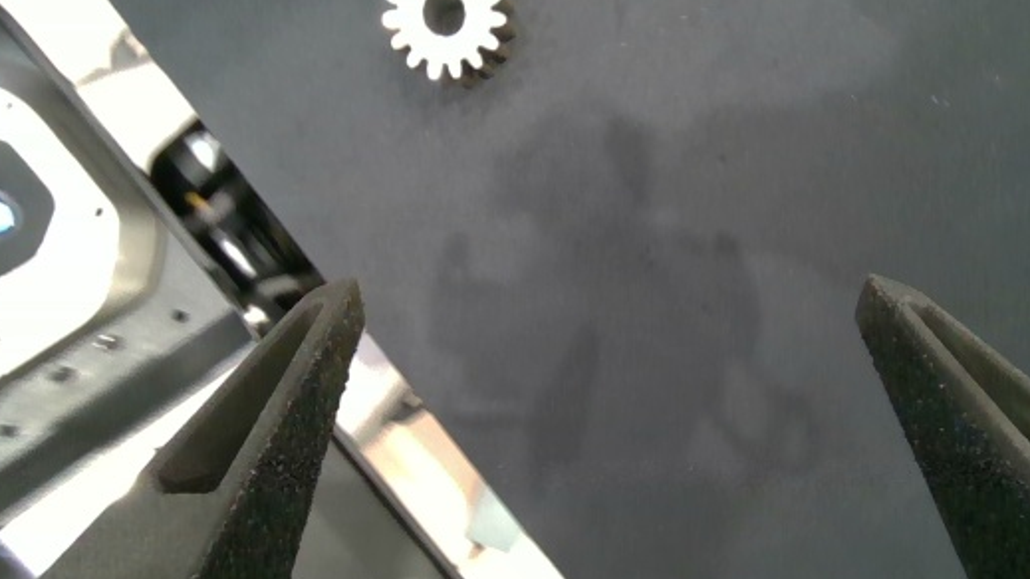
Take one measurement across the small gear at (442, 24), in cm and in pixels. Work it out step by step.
Actual size ≈ 4.2 cm
Opposite edges: (384, 24), (507, 24)
Apparent size = 507 − 384 = 123 px
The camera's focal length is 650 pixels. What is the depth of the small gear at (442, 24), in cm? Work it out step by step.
Depth = focal length × actual size / apparent size = 650 × 4.2 / 123 = 22.2 cm
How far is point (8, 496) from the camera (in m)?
0.321
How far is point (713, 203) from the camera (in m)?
0.249
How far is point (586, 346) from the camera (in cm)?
27.0
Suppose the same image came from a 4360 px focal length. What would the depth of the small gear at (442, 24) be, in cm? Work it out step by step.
Depth = focal length × actual size / apparent size = 4360 × 4.2 / 123 = 148.9 cm
